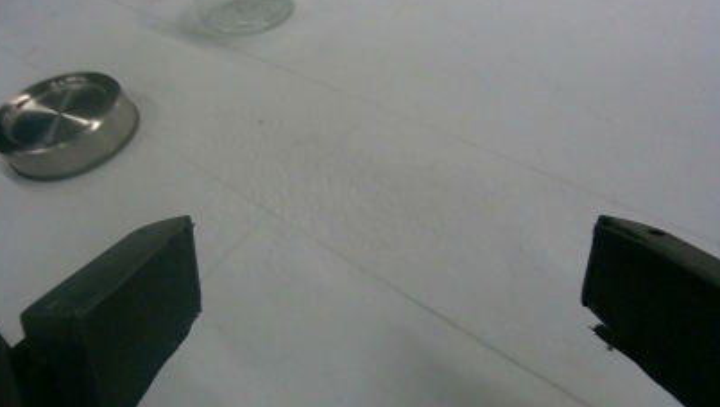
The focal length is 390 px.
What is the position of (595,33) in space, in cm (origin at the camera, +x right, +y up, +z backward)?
(16.3, 11.8, -27.0)

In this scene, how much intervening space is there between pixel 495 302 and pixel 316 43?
214mm

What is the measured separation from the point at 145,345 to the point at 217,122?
0.188 m

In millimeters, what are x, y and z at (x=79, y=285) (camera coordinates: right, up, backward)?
(-44, -13, -61)

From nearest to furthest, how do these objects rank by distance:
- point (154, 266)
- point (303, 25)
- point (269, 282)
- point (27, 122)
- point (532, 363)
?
point (154, 266), point (532, 363), point (269, 282), point (27, 122), point (303, 25)

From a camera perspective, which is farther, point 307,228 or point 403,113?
point 403,113

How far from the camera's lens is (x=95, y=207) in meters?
0.197

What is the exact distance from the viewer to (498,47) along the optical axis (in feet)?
0.870

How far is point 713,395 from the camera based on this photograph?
0.063 metres

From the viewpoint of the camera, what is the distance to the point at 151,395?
0.468ft

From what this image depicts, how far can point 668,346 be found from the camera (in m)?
0.069

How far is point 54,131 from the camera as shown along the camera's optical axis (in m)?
0.206

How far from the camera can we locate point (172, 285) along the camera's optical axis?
2.89 inches

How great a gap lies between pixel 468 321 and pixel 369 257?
0.160 ft

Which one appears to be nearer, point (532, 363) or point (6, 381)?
point (6, 381)

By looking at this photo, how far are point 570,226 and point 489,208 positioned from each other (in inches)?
1.42

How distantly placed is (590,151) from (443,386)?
145mm

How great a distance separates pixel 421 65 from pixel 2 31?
34.0 cm

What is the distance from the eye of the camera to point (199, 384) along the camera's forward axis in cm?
14.4

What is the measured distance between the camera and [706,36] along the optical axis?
0.262 m

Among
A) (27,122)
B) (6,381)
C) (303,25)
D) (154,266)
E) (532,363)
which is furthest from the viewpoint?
(303,25)

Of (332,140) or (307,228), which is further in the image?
(332,140)

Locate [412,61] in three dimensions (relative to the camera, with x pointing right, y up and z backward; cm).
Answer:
(3.5, 9.4, -26.0)
